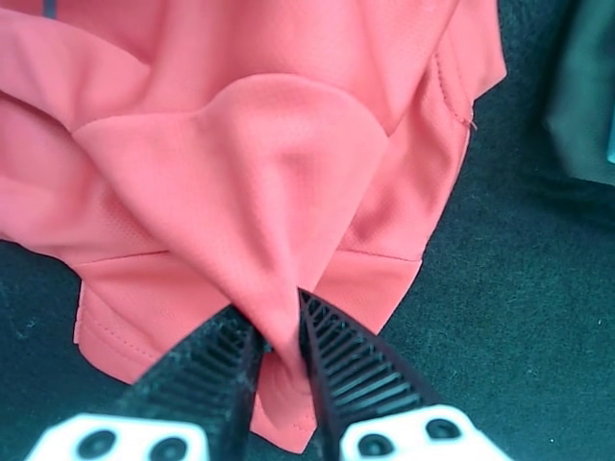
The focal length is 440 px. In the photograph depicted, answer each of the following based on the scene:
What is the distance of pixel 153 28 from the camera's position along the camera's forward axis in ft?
0.466

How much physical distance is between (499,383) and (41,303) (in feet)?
0.678

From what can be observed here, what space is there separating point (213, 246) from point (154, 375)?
4.2 centimetres

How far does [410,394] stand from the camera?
8.7 cm

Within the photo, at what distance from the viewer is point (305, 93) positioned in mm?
125

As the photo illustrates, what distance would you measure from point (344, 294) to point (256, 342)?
59 millimetres

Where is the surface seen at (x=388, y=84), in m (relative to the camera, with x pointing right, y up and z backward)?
(0.027, 0.044, -0.137)

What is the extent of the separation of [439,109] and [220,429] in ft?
0.385

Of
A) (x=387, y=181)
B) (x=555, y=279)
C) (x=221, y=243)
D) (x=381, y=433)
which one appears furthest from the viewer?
(x=555, y=279)

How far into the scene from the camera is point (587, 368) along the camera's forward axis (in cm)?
19.8

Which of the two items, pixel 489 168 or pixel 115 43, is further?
pixel 489 168

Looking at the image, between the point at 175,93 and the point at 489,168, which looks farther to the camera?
the point at 489,168

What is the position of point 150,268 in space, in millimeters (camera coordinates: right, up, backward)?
(-57, -17, -163)

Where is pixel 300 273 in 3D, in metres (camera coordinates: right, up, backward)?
(-0.001, -0.015, -0.133)

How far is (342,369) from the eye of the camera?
0.096 metres

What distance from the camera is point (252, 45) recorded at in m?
0.129

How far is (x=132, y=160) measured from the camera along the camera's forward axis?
135 mm

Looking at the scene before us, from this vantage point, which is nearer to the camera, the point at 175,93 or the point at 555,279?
the point at 175,93

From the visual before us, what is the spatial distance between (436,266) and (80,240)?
141mm

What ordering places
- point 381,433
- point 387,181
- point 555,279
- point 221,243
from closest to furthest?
point 381,433 → point 221,243 → point 387,181 → point 555,279

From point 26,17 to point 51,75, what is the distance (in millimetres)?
21

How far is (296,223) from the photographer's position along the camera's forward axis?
0.431 ft

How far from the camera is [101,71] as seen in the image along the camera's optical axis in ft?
0.474
